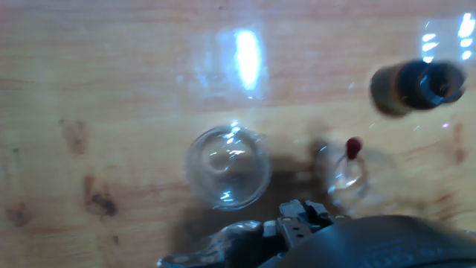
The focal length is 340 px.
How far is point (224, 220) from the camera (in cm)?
41.8
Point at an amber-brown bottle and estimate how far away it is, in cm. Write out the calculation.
Location: (415, 85)
Edges: (412, 61), (423, 109)
Size in the image = sqrt((423 - 412)^2 + (109 - 61)^2) = 49 px
Physical size ≈ 5.0 cm
Distance = focal length * physical size / size in the image = 340 * 5.0 / 49 = 34.7 cm
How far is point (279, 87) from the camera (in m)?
0.41
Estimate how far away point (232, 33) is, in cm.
39.9
